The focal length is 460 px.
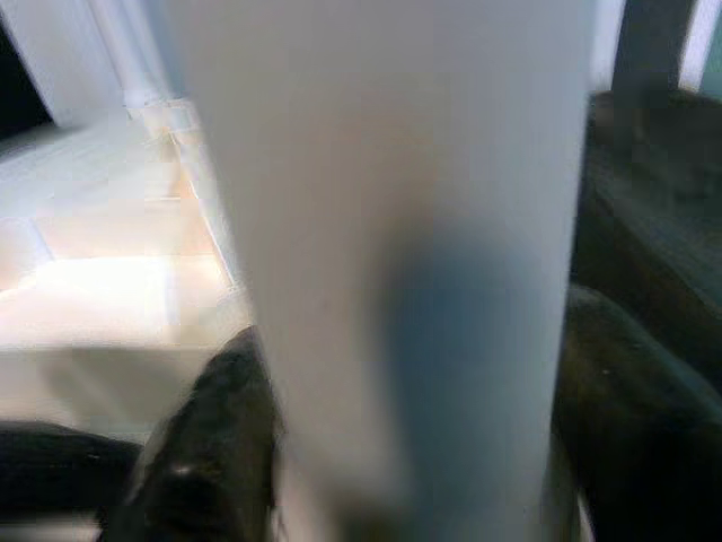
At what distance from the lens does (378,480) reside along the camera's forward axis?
6.0cm

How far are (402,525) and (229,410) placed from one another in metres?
0.028

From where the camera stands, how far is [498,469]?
0.059 m

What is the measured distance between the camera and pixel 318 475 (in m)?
0.064

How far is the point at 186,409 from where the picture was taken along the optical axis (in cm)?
6.3

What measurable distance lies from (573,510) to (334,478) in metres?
0.035

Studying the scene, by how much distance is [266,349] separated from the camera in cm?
6.5

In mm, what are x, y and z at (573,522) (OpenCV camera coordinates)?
(31, 37, 66)

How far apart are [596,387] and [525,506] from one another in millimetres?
19

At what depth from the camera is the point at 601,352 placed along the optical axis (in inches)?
2.44

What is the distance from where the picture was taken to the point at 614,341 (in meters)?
0.064

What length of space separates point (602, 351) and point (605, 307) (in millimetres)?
12

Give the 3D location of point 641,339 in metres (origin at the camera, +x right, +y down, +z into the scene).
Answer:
(0.041, 0.011, 0.067)

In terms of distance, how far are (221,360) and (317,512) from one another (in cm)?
2.6

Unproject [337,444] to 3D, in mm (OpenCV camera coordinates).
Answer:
(-3, 23, 60)

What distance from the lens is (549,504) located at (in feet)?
0.210

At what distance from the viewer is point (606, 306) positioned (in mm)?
73
